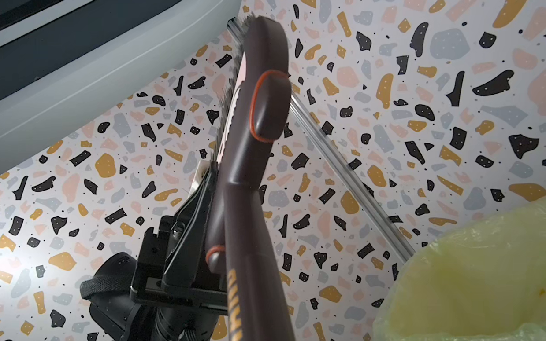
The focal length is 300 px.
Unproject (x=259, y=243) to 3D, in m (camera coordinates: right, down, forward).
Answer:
(-0.006, 0.028, 0.120)

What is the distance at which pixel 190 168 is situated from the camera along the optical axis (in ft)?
2.72

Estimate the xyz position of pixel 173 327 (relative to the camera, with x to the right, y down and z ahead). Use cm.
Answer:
(-8.1, 12.0, 22.6)

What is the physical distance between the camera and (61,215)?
0.69 metres

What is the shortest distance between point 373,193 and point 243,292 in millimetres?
852

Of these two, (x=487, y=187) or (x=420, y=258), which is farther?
(x=487, y=187)

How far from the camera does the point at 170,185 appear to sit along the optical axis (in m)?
0.80

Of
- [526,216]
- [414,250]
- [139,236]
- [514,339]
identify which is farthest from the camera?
[414,250]

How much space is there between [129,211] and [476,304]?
2.409 ft

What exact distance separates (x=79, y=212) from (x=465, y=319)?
816 millimetres

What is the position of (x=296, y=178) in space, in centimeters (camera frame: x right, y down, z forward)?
(6.5, 2.7, 89.9)

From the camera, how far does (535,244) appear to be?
0.37m

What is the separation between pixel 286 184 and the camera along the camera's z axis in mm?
888

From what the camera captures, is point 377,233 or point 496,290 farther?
point 377,233

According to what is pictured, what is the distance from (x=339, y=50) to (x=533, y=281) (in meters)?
0.54

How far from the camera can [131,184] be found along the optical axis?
0.77 m

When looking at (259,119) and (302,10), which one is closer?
(259,119)

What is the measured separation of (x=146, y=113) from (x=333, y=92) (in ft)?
1.72

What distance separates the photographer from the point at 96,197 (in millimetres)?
734

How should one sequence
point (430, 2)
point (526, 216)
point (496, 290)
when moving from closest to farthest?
point (526, 216)
point (496, 290)
point (430, 2)

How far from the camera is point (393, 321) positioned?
1.142ft

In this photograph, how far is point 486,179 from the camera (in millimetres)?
632

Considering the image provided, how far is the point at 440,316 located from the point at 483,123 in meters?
0.35
